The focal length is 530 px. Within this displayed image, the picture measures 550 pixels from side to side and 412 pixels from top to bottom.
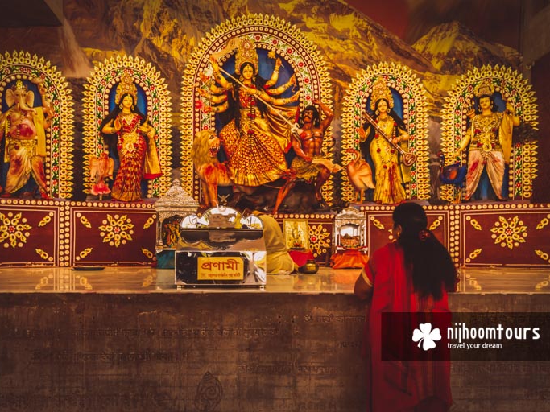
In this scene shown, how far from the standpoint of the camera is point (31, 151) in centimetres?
777

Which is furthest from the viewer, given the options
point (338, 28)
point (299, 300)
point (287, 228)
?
point (338, 28)

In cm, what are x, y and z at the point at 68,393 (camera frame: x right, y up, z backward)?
(-147, -133, -377)

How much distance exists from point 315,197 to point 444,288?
5.05 meters

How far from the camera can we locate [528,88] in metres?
8.13

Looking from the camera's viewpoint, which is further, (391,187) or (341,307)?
(391,187)

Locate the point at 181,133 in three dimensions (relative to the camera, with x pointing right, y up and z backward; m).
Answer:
(-1.48, 1.14, -8.43)

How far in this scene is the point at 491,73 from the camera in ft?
27.2

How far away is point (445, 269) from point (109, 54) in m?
6.87

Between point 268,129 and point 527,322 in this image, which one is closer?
point 527,322

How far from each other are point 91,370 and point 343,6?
7370 millimetres

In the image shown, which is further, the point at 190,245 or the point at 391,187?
the point at 391,187

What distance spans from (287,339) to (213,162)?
444 cm

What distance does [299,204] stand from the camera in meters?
8.38

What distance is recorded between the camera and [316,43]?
8.88 meters

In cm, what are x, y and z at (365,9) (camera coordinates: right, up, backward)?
(155, 338, -912)

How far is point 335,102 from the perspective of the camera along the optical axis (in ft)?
28.8

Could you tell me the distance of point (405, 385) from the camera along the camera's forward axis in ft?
10.9

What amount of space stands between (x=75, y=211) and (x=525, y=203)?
20.8ft

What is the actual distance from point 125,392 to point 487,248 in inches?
220

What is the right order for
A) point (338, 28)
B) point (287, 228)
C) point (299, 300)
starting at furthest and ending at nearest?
1. point (338, 28)
2. point (287, 228)
3. point (299, 300)

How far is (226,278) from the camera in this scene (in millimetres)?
4240

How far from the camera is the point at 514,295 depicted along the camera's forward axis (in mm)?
4088
